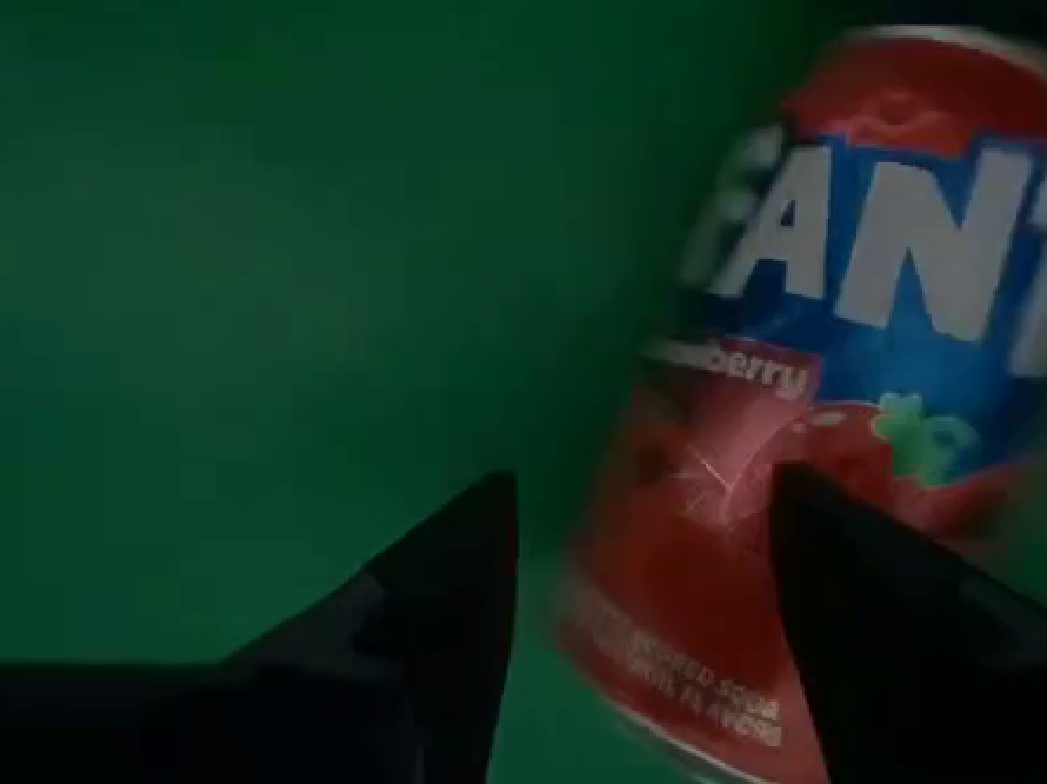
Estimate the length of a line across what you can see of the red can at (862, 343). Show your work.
Actual span ~ 11.9 cm
Edge pixels: (660, 740), (1018, 40)
Span in the image = sqrt((1018 - 660)**2 + (740 - 40)**2) = 786 px
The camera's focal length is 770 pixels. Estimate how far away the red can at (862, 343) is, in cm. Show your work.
Depth = focal length * actual span / span in the image = 770 * 11.9 / 786 = 11.7 cm
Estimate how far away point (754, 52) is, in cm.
16.3
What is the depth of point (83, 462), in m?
0.161
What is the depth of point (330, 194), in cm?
16.0
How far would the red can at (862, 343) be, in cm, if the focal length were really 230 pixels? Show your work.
Depth = focal length * actual span / span in the image = 230 * 11.9 / 786 = 3.5 cm
